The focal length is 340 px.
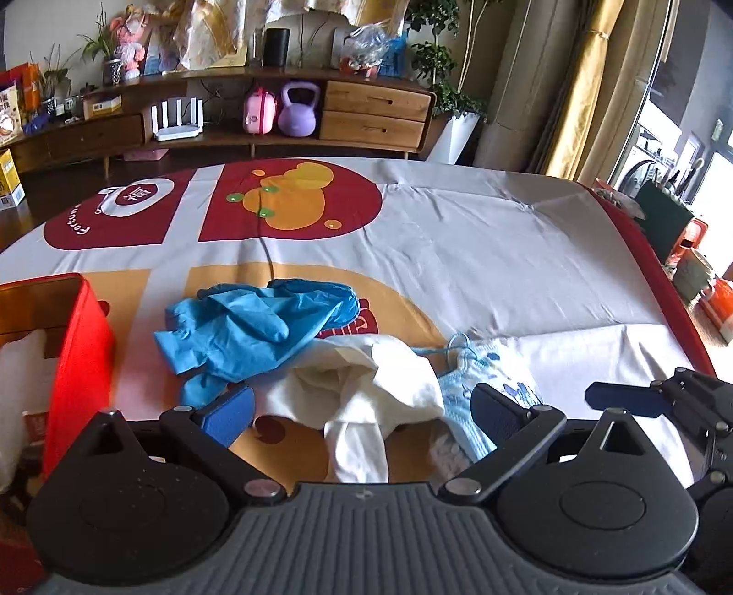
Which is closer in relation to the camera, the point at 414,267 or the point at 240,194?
the point at 414,267

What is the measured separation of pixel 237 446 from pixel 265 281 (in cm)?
14.9

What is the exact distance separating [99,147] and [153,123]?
11.82 inches

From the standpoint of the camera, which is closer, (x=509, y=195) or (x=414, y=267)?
(x=414, y=267)

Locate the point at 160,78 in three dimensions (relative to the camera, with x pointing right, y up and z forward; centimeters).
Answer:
(-95.0, 106.4, 112.8)

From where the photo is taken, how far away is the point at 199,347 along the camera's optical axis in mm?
188

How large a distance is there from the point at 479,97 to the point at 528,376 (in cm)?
184.4

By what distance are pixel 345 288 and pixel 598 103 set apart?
184.6 cm

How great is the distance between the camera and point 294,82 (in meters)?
1.295

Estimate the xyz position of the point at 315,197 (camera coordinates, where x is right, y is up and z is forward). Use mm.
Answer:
(-58, 131, 402)

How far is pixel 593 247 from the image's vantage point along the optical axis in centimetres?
44.4

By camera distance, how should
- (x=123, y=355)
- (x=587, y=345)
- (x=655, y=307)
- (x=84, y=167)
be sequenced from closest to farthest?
(x=123, y=355), (x=587, y=345), (x=655, y=307), (x=84, y=167)

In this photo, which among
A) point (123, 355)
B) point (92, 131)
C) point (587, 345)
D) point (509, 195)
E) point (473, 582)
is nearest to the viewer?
point (473, 582)

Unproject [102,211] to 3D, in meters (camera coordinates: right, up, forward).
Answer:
(-0.324, 0.117, 0.323)

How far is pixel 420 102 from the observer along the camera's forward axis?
1.406 metres

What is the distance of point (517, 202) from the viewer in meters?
0.517

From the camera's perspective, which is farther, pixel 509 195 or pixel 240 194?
pixel 509 195

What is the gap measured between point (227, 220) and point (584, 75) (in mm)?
1750

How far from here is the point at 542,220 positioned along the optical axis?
19.31 inches

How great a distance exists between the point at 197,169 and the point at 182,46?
4.540ft

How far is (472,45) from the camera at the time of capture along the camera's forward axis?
1.315 m

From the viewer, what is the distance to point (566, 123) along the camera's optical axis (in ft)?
4.229

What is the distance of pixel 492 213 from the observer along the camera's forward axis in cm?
46.7
